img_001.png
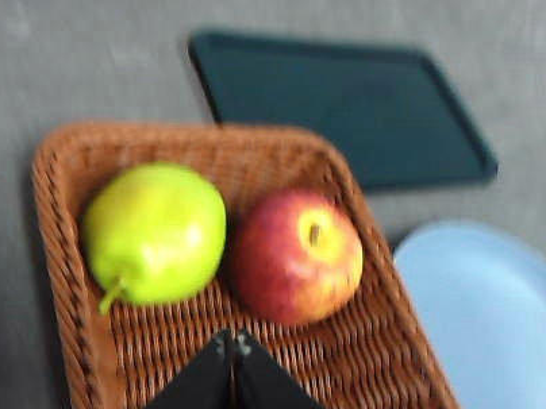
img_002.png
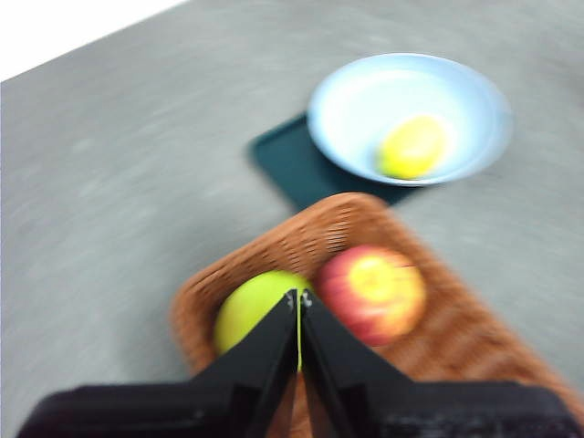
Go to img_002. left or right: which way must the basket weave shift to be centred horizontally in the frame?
Left

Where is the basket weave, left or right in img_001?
Right

